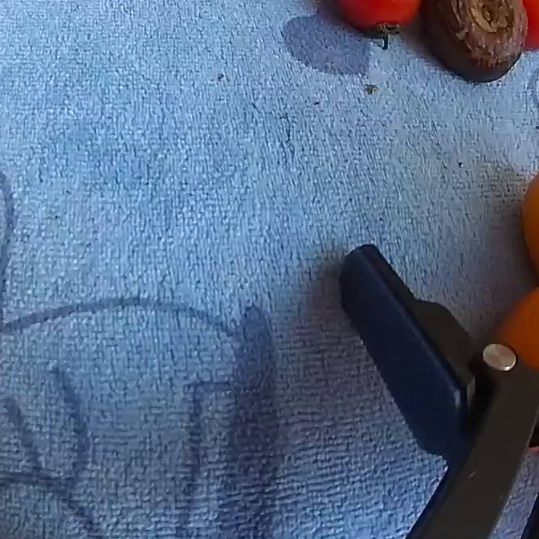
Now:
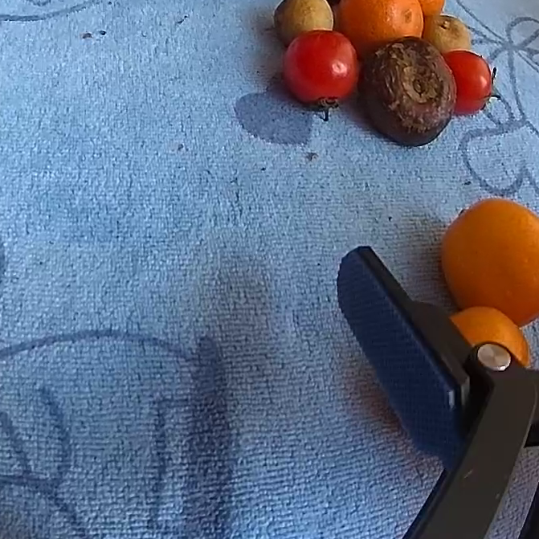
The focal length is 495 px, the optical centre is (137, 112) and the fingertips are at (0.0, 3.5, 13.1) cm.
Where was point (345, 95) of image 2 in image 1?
[406, 19]
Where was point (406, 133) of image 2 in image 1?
[475, 66]
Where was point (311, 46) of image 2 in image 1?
out of view
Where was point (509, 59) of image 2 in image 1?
out of view
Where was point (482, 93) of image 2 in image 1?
out of view
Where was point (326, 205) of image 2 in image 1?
[389, 146]
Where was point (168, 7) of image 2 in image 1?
out of view
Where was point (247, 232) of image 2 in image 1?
[301, 179]
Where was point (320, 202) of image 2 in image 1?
[382, 142]
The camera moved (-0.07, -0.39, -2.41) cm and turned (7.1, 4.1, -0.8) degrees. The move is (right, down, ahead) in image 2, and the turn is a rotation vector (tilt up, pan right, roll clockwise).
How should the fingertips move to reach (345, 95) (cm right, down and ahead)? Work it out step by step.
Match in image 1: (406, 19)
Lens distortion: too large to triangulate
Depth ~ 17.3 cm
Right of the camera ~ 7.7 cm
Down from the camera ~ -0.7 cm
Offset = (right, down, depth) - fingertips = (7.7, -0.7, 17.3) - (0.0, 3.5, 13.1) = (7.7, -4.2, 4.2) cm
Between the fingers? no
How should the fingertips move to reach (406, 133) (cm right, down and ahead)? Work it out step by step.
Match in image 1: (475, 66)
Lens distortion: too large to triangulate
Depth ~ 16.4 cm
Right of the camera ~ 10.0 cm
Down from the camera ~ 0.8 cm
Offset = (right, down, depth) - fingertips = (10.0, 0.8, 16.4) - (0.0, 3.5, 13.1) = (10.0, -2.7, 3.3) cm
Between the fingers? no
